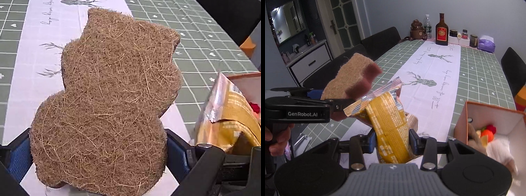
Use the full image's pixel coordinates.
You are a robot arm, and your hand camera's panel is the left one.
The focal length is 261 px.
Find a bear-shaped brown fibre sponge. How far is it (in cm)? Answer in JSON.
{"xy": [111, 104], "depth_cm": 13.8}
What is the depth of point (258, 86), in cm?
40.2
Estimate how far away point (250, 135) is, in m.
0.144
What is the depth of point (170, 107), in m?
0.454
